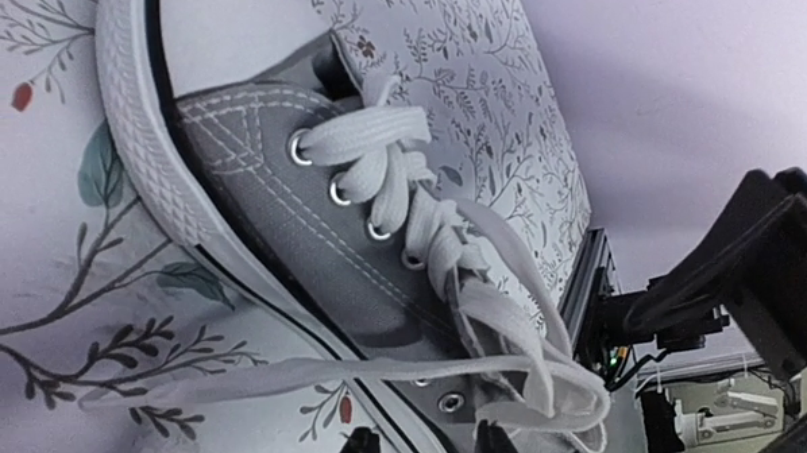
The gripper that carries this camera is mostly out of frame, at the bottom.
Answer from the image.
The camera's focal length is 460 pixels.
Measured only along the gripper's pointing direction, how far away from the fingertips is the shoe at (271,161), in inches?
About 1.5 in
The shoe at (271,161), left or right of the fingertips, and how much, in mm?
38 mm to the left
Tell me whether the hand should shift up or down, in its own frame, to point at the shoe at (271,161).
Up
